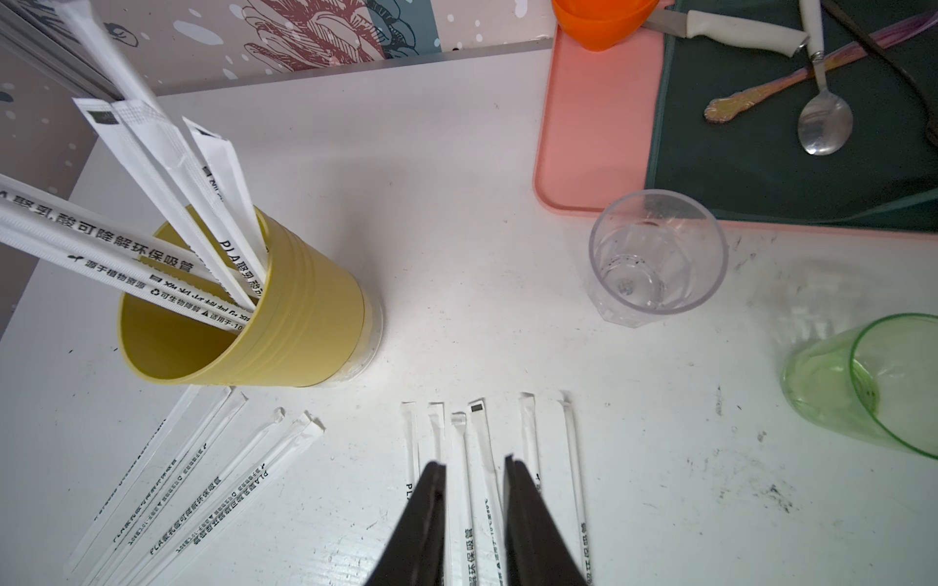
(1) The distance from the gripper fingertips to the spoon at pixel (825, 120) is what (inches)?
Solution: 16.5 in
